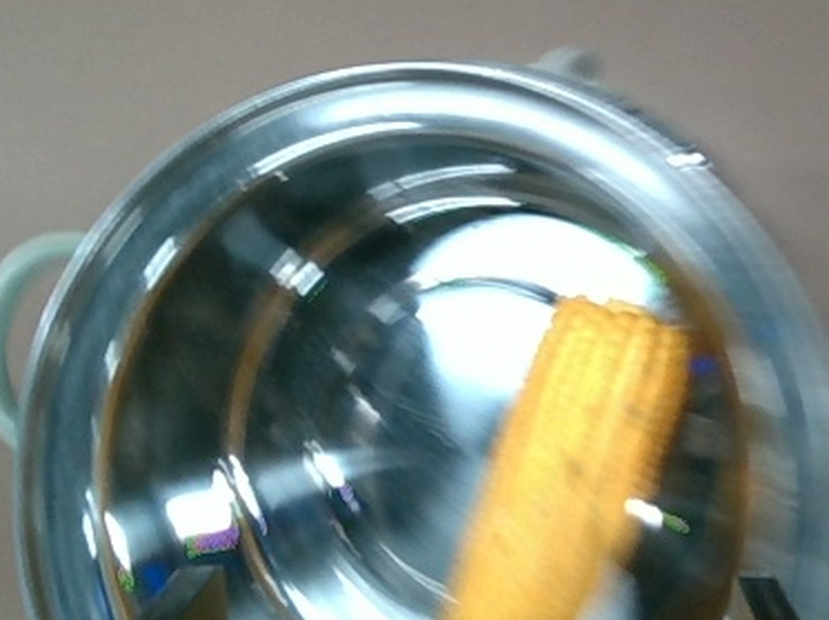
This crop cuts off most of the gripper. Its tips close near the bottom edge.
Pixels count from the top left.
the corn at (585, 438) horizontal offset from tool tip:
Right 2.5 cm
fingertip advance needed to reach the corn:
11.2 cm
